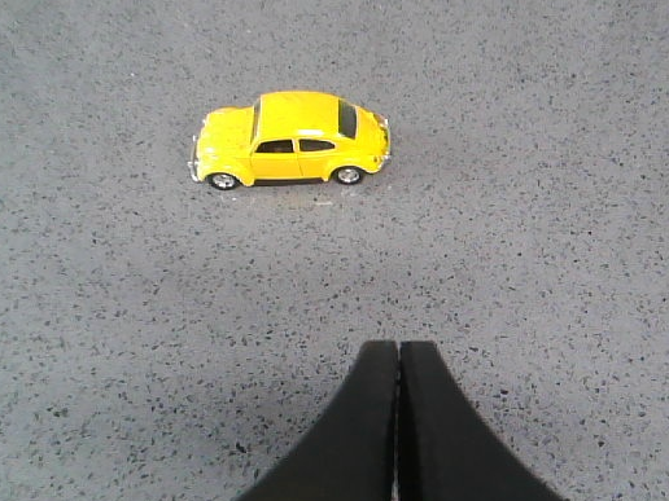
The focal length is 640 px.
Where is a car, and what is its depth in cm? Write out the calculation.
Pixel: (293, 135)
Opposite edges: (195, 143), (388, 134)
Size in pixels = √((388 - 195)² + (143 - 134)²) = 193 px
True size ≈ 10.4 cm
Depth = focal length × true size / size in pixels = 640 × 10.4 / 193 = 34.5 cm
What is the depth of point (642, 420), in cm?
27.9
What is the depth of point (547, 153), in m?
0.36
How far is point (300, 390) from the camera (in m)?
0.29
